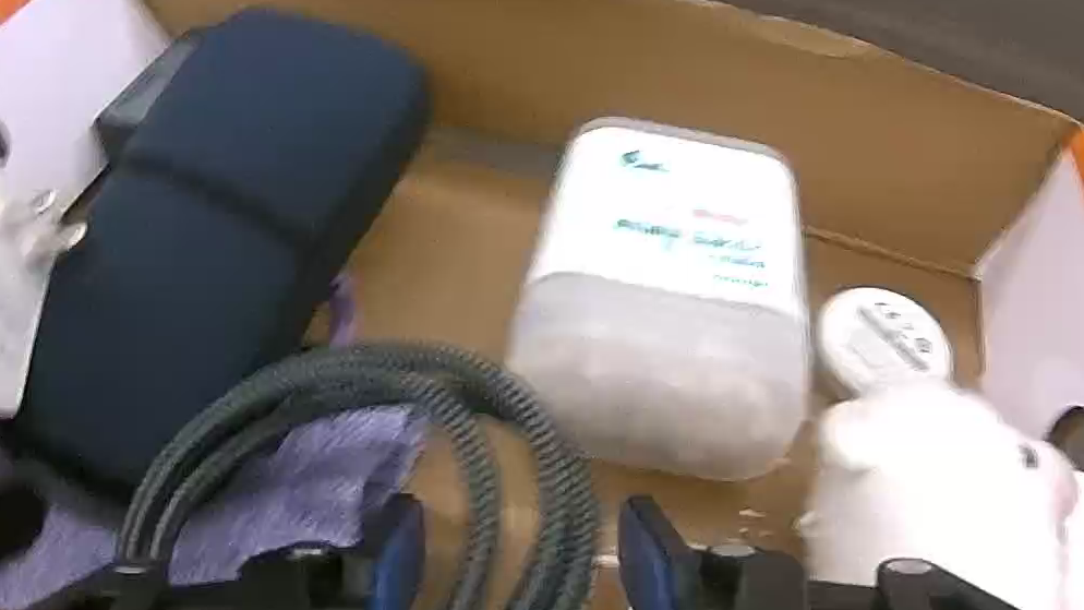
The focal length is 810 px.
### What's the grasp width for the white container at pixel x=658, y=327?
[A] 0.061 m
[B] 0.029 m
[A]

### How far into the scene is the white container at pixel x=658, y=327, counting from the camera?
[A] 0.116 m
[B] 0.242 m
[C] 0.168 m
[C]

